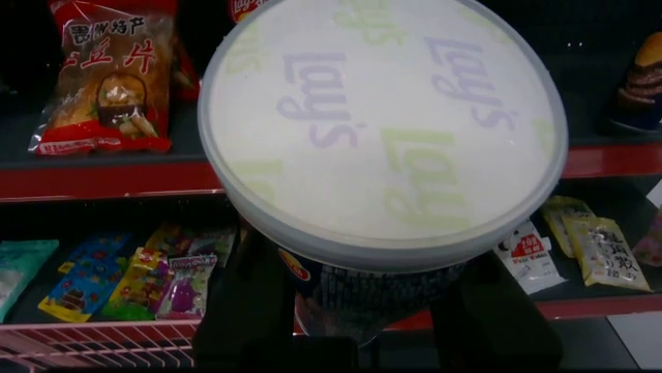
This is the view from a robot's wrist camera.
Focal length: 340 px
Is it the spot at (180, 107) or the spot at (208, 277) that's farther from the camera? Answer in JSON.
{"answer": "spot at (208, 277)"}
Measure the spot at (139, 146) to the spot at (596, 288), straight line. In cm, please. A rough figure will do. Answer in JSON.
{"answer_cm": 91}
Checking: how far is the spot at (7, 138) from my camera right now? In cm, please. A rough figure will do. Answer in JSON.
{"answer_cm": 47}
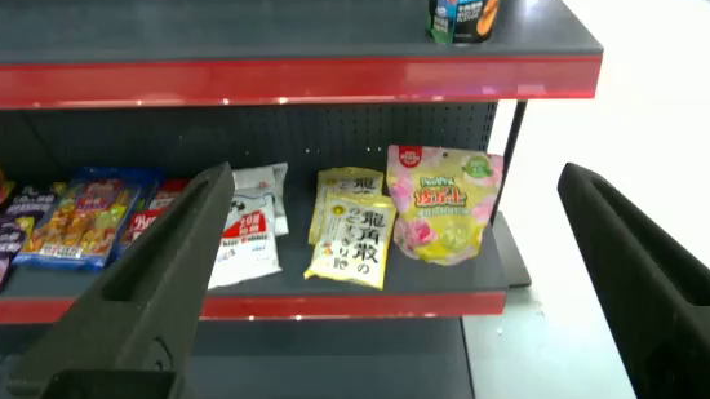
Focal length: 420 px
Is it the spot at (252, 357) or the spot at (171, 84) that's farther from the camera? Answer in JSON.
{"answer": "spot at (252, 357)"}
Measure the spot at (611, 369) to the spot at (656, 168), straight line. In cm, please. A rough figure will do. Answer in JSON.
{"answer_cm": 94}
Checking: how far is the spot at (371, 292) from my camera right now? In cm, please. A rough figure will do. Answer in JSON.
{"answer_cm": 69}
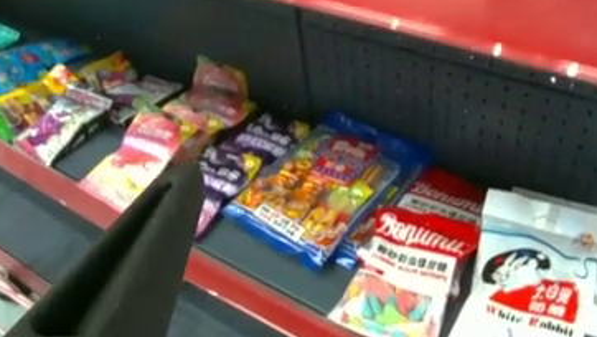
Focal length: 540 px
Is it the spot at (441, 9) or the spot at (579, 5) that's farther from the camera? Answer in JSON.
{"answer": "spot at (441, 9)"}
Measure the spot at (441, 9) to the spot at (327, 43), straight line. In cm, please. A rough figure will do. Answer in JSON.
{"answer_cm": 49}
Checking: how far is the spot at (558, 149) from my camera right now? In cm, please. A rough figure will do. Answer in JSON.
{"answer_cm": 62}
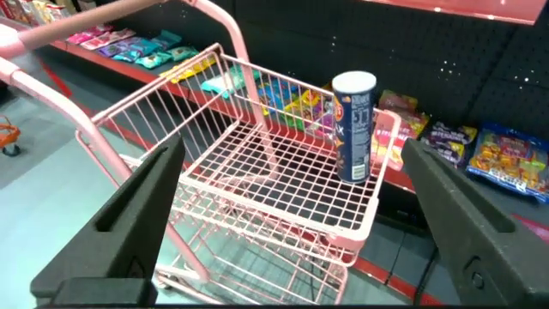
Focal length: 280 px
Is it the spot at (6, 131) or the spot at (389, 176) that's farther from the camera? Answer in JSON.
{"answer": "spot at (6, 131)"}
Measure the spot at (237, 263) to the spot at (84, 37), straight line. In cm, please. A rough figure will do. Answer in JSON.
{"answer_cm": 127}
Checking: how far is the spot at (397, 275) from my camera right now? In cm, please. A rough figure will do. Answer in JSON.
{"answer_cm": 92}
